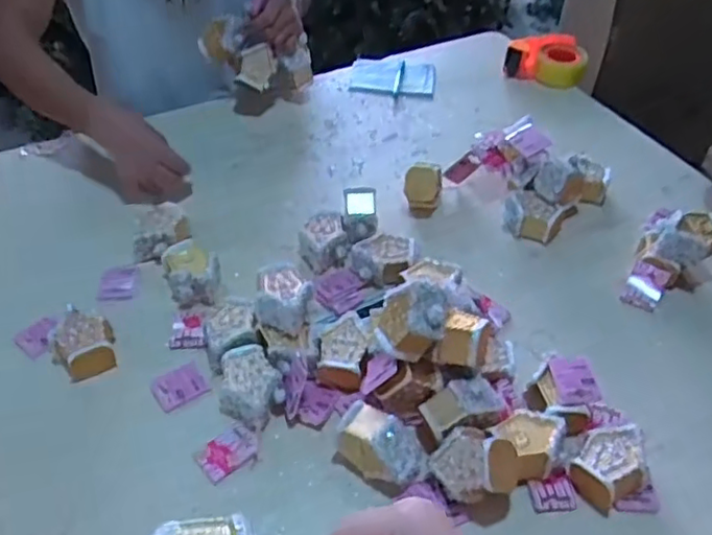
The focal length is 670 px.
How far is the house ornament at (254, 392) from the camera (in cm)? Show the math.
Edges: (254, 343), (254, 430)
Actual span: about 9.8 cm
Span in the image = 430 - 343 = 87 px
Depth = focal length * actual span / span in the image = 670 * 9.8 / 87 = 75.5 cm
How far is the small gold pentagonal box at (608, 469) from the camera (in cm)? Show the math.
Edges: (572, 482), (641, 431)
Actual span: about 8.8 cm
Span in the image = sqrt((641 - 572)^2 + (482 - 431)^2) = 86 px
Depth = focal length * actual span / span in the image = 670 * 8.8 / 86 = 68.6 cm
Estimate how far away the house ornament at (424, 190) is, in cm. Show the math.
Edges: (422, 162), (422, 217)
Actual span: about 8.2 cm
Span in the image = 217 - 162 = 55 px
Depth = focal length * actual span / span in the image = 670 * 8.2 / 55 = 99.9 cm
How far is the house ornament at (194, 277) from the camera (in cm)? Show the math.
Edges: (190, 238), (190, 306)
Actual span: about 8.9 cm
Span in the image = 306 - 238 = 68 px
Depth = focal length * actual span / span in the image = 670 * 8.9 / 68 = 87.7 cm
